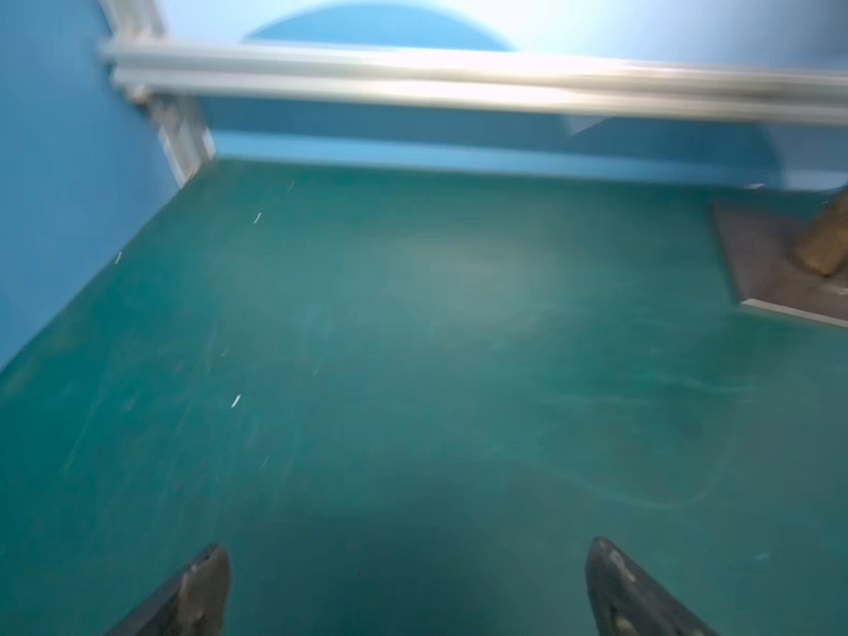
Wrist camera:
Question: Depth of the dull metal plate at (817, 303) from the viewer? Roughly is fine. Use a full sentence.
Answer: The range from the camera to the dull metal plate is 24 centimeters.

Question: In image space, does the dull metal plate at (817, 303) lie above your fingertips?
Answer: Yes.

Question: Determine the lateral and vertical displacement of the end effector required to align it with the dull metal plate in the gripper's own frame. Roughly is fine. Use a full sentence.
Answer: You point straight at the dull metal plate after moving 28 centimeters right and 0 centimeters up.

